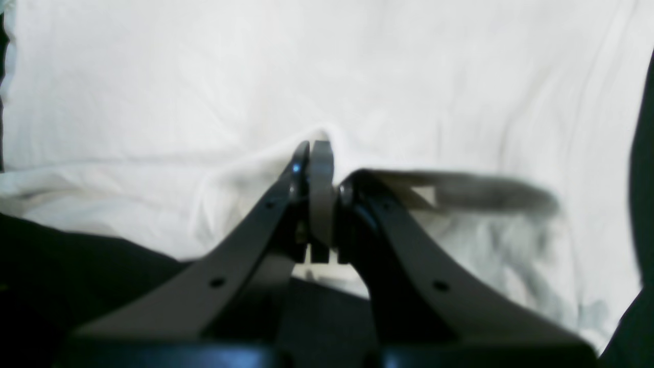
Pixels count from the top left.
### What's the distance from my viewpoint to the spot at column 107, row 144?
Approx. 289 millimetres

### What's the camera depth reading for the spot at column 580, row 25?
Approx. 140 millimetres

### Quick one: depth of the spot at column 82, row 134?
Approx. 309 millimetres

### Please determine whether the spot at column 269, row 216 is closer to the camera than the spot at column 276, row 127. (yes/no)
Yes

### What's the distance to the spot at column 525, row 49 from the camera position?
Approx. 150 millimetres

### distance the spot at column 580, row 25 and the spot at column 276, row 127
Approx. 186 millimetres

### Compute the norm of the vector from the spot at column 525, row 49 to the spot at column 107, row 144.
Approx. 365 millimetres

